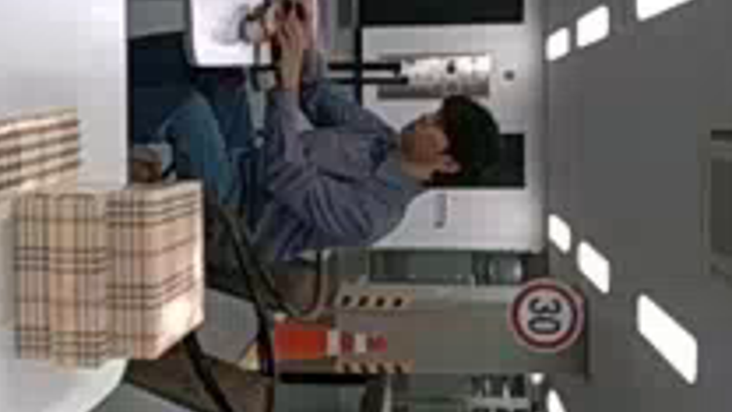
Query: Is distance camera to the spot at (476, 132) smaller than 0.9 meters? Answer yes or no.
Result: No.
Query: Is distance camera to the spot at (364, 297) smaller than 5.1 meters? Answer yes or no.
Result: No.
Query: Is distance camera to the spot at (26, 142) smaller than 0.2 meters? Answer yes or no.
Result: No.
